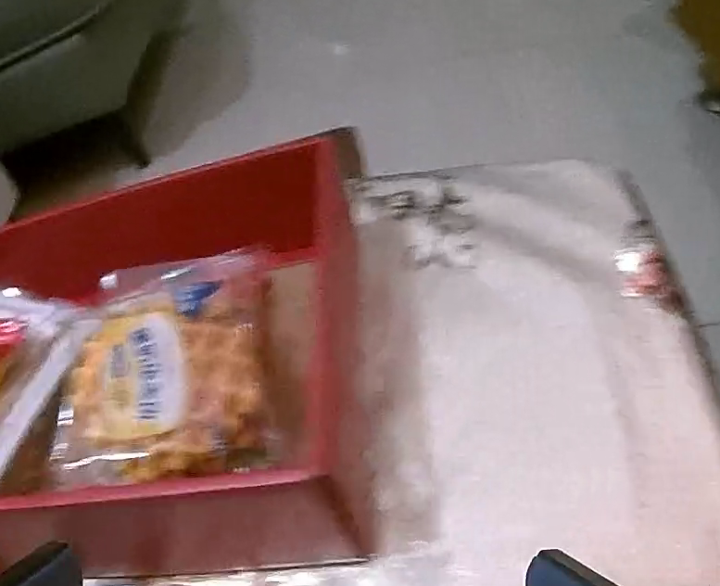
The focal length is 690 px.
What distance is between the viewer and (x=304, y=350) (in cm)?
32.6

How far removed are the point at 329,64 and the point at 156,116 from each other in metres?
0.307

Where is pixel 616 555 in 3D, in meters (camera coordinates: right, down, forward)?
(0.096, 0.093, 0.229)

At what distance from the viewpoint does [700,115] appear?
2.675 feet

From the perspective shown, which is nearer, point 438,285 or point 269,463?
point 269,463

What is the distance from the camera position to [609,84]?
903mm

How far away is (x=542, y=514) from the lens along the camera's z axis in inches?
9.75

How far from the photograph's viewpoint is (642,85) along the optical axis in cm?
88.6

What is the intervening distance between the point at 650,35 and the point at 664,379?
0.901 m

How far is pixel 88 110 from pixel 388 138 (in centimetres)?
42.0

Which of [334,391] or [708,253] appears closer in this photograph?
[334,391]

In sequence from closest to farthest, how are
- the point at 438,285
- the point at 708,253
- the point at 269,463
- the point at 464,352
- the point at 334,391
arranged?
1. the point at 334,391
2. the point at 269,463
3. the point at 464,352
4. the point at 438,285
5. the point at 708,253

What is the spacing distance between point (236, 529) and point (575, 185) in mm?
261

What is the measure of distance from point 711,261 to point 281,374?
1.726 ft

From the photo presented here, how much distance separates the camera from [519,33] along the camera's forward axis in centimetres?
105.4

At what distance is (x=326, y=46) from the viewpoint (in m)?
1.167

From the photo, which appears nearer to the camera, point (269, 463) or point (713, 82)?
point (269, 463)

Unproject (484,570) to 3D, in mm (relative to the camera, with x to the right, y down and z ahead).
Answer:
(47, 101, 237)

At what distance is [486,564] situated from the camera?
23.9 cm

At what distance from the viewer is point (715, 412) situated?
0.258 meters

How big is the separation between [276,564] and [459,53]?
95.5 cm

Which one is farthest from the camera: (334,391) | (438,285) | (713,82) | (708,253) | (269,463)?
(713,82)

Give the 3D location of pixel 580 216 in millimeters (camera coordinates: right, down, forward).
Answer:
(116, -43, 353)
